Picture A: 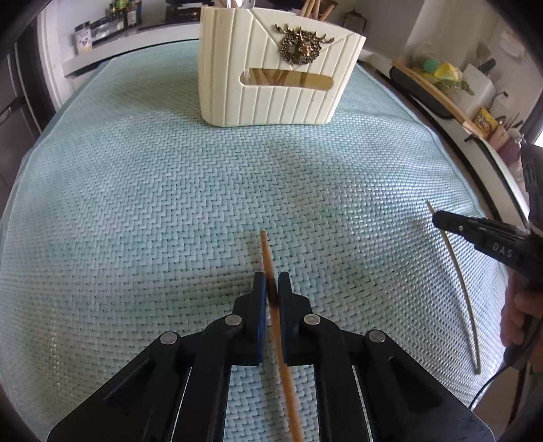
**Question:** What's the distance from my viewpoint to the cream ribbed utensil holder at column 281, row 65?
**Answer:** 14.7 cm.

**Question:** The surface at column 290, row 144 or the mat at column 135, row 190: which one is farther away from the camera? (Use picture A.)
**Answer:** The surface at column 290, row 144.

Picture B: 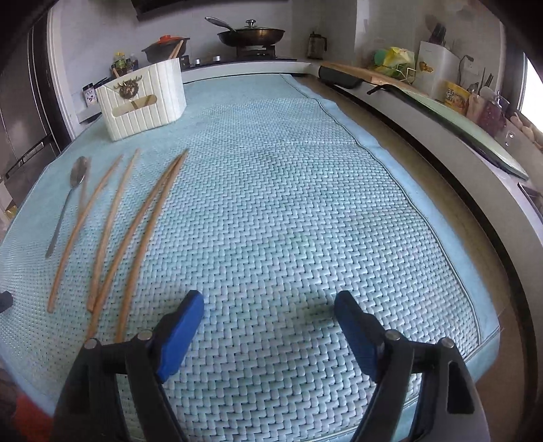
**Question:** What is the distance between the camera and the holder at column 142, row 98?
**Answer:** 26.0 cm.

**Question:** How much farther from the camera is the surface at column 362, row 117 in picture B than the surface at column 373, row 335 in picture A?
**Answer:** 26.0 cm.

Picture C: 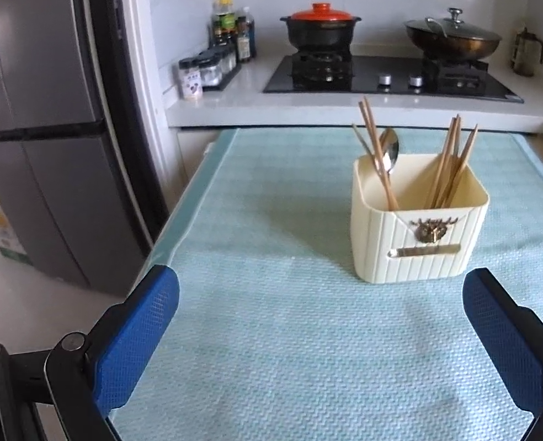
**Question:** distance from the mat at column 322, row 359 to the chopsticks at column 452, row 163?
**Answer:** 31.4 cm.

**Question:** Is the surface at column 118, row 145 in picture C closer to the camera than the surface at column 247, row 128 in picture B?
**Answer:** No.

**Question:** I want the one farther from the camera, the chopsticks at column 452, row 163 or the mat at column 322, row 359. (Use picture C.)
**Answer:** The chopsticks.

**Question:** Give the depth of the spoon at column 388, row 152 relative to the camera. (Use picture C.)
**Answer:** 42.3 cm.

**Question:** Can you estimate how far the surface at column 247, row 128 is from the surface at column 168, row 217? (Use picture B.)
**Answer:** 18.7 cm.

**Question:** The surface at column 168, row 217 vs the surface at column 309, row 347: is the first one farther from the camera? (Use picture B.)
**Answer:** Yes.

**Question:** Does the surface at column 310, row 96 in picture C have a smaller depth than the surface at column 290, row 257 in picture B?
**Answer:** No.

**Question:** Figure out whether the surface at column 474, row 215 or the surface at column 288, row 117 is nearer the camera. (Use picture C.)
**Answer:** The surface at column 474, row 215.

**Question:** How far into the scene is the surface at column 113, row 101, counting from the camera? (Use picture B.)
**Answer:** 23.8 cm.

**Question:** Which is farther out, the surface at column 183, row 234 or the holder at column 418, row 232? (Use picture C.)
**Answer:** The surface at column 183, row 234.

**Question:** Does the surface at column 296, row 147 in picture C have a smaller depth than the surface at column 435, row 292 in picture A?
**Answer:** No.

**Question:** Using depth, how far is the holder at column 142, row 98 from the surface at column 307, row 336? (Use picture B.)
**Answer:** 41.4 cm.

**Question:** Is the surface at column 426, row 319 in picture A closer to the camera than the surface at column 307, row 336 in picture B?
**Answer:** No.

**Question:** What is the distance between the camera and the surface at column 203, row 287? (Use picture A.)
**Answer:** 12.3 cm.

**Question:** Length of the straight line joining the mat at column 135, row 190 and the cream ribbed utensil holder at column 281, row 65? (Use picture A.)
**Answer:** 16.7 cm.

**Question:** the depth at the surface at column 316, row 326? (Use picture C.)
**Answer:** 40.0 cm.

